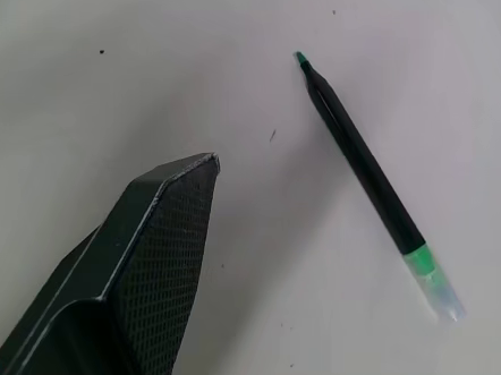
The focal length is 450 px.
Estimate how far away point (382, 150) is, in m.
0.188
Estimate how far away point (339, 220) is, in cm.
17.1
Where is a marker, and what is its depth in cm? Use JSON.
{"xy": [425, 270], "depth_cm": 17.2}
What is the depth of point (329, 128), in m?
0.183
